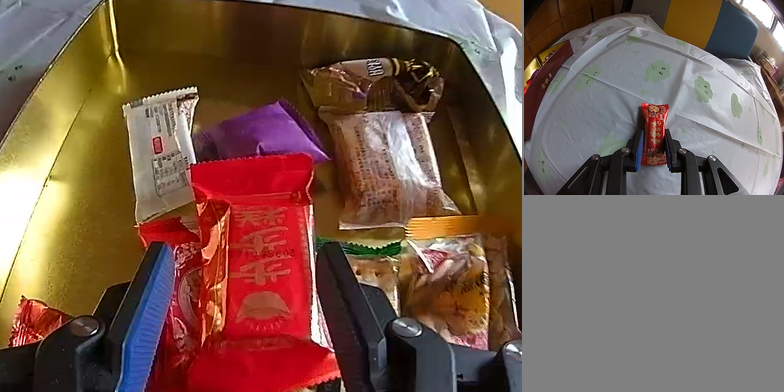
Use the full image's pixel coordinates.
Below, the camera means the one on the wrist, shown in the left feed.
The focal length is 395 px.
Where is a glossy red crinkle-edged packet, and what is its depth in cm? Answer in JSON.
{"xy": [262, 275], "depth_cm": 15.2}
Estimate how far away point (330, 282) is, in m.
0.092
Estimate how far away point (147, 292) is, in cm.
8.9
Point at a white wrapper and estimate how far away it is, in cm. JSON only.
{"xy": [160, 150], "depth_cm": 21.8}
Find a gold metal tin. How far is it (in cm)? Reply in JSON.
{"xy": [48, 140], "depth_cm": 21.3}
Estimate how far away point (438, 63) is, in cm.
27.3
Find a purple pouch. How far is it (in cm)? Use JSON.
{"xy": [262, 134], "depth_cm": 21.2}
